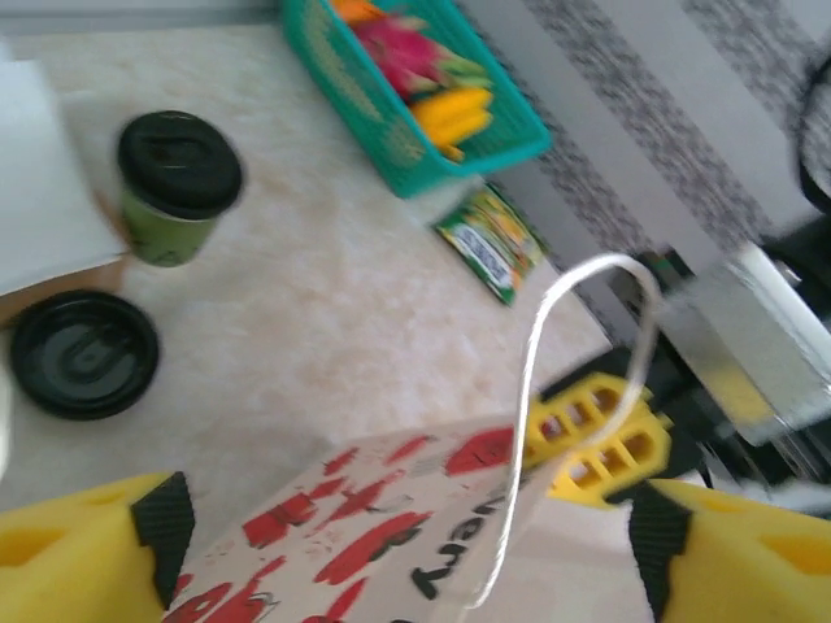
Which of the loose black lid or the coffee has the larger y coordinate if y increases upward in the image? the coffee
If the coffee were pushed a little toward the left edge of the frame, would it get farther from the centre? yes
